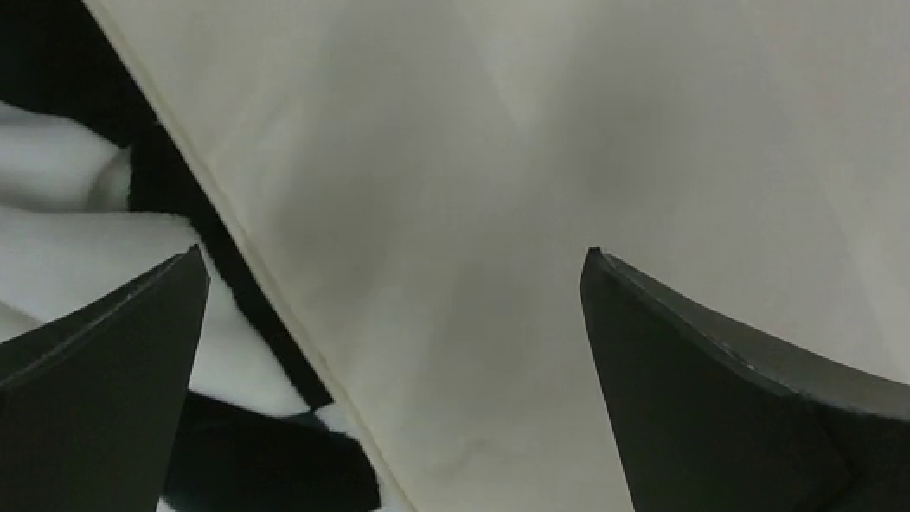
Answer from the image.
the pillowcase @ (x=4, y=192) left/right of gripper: Left
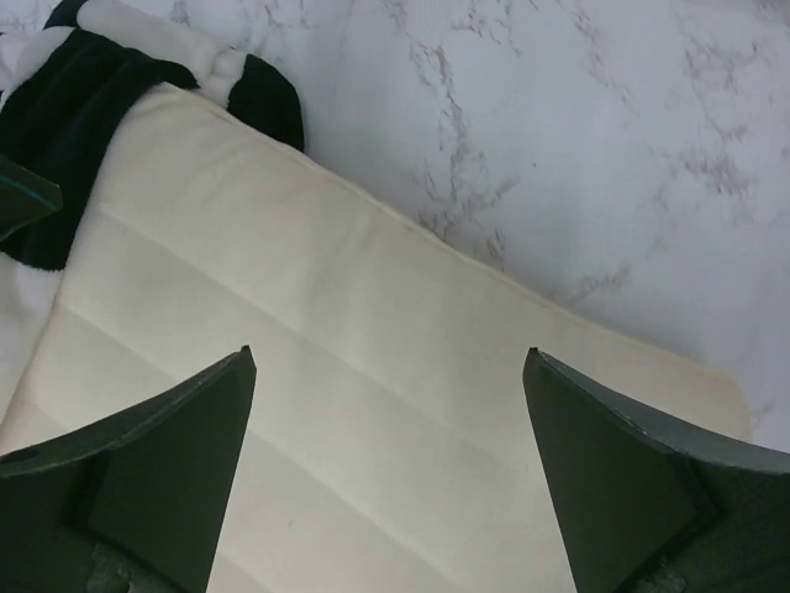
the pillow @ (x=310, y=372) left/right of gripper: Left
